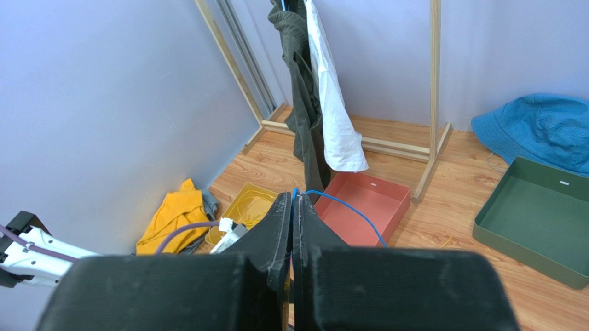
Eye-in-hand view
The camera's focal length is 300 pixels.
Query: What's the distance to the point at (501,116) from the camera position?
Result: Along the camera's viewing axis, the point at (501,116) is 0.672 metres out.
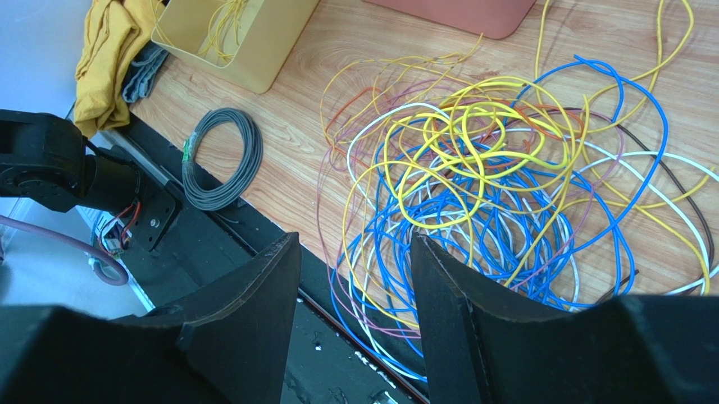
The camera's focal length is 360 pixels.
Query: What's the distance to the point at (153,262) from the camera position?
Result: Along the camera's viewing axis, the point at (153,262) is 0.424 metres out.
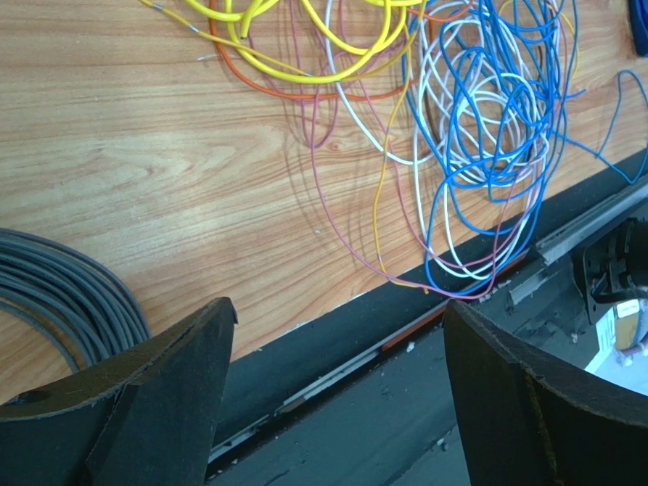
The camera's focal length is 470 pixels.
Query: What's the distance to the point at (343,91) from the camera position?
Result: Along the camera's viewing axis, the point at (343,91) is 0.227 metres out.
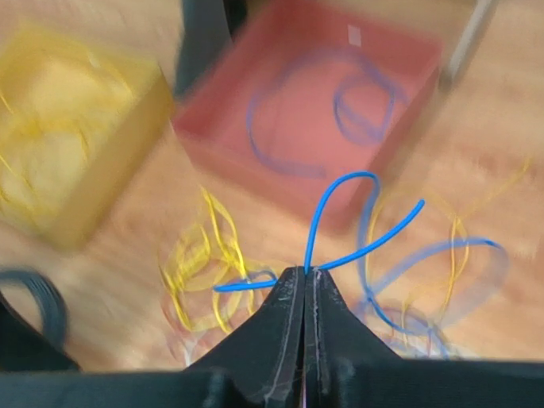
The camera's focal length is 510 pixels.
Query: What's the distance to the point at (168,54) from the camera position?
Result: Along the camera's viewing axis, the point at (168,54) is 0.601 metres out.
